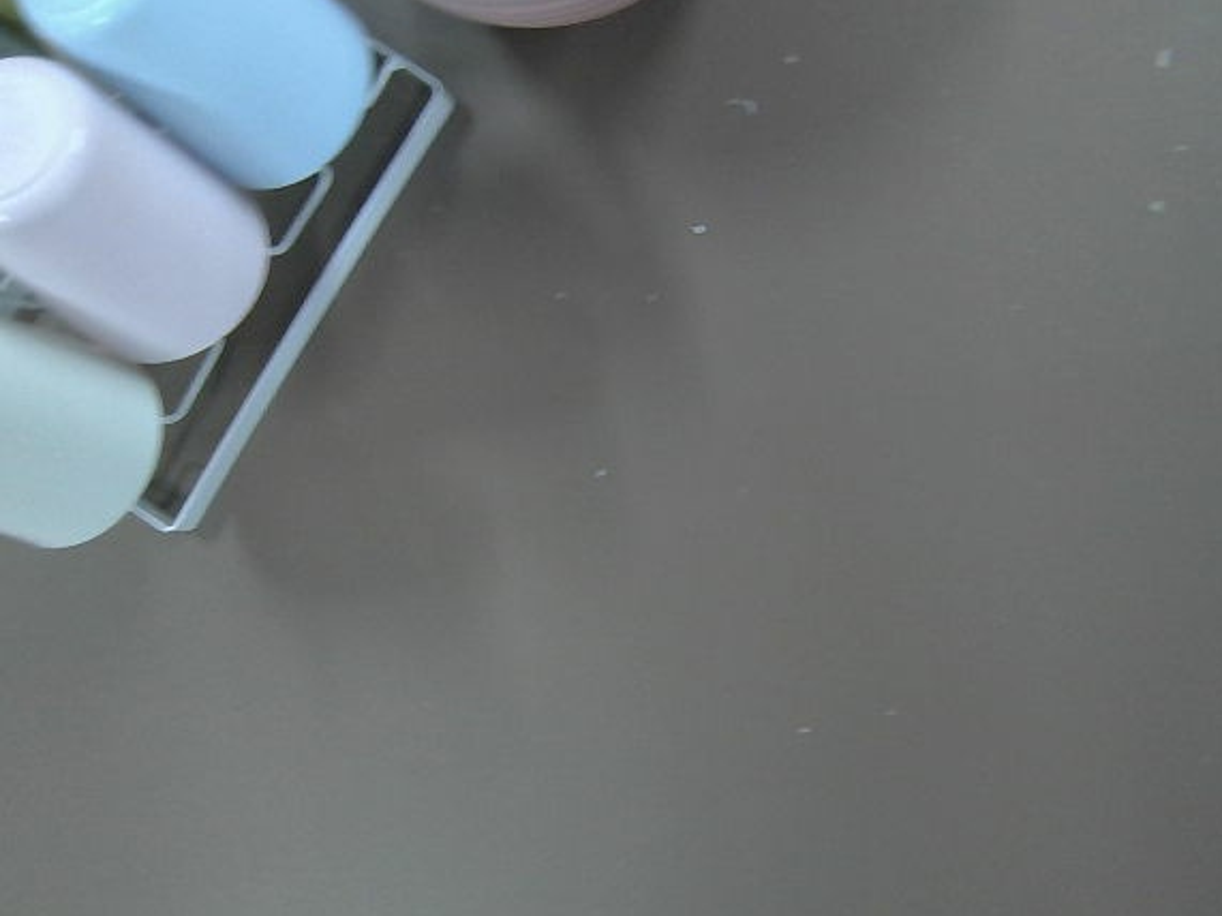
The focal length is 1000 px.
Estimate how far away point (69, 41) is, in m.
0.29
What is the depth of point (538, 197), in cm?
42.6
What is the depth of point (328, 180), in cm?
42.9
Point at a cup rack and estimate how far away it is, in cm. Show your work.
Position in the image: (326, 219)
Opposite edges: (133, 510), (408, 61)
Size in the image = sqrt((408 - 133)^2 + (510 - 61)^2) = 527 px
Actual size: about 23.0 cm
Distance from the camera = focal length * actual size / size in the image = 1000 * 23.0 / 527 = 43.6 cm
